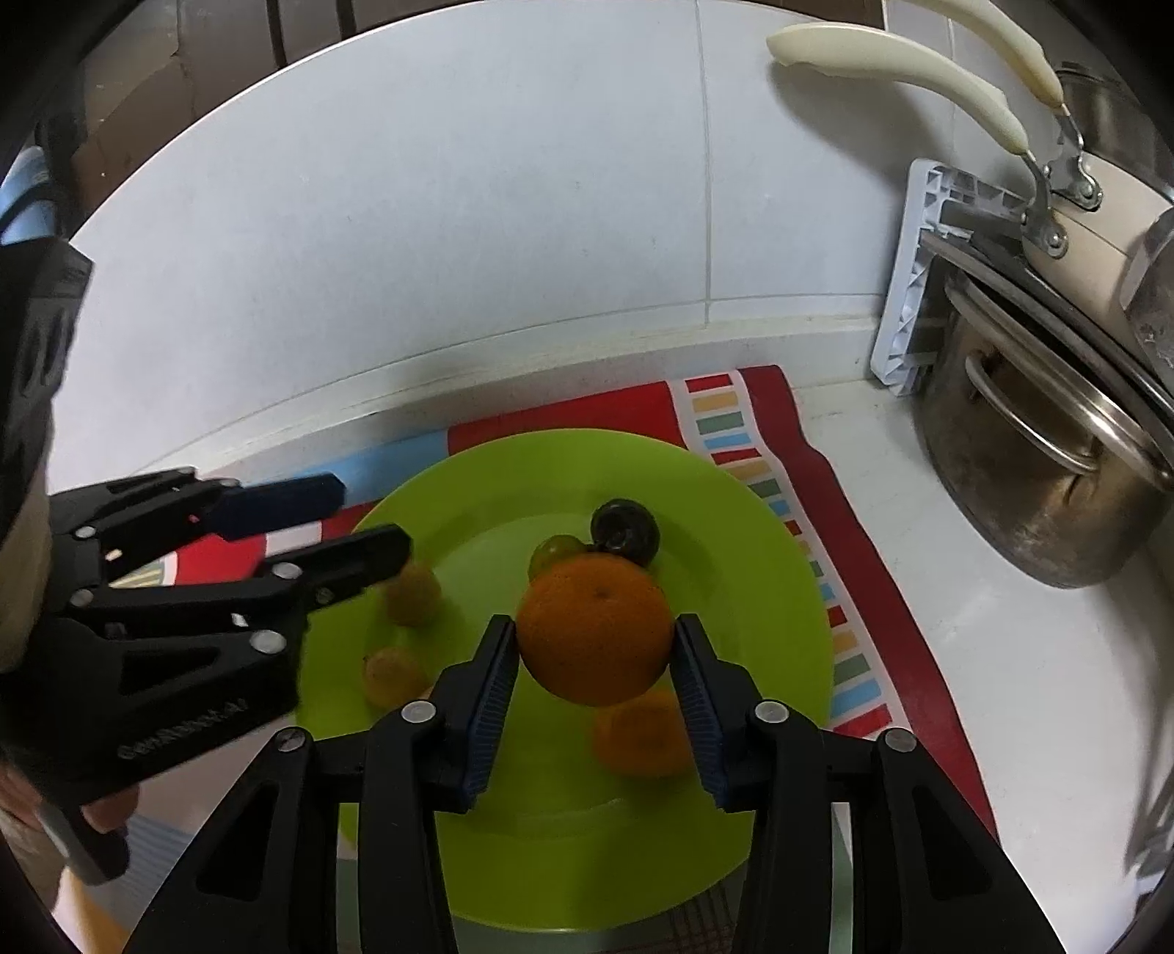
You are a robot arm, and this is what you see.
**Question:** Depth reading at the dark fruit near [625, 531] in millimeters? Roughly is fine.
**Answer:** 177

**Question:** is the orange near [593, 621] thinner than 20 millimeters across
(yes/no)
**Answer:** no

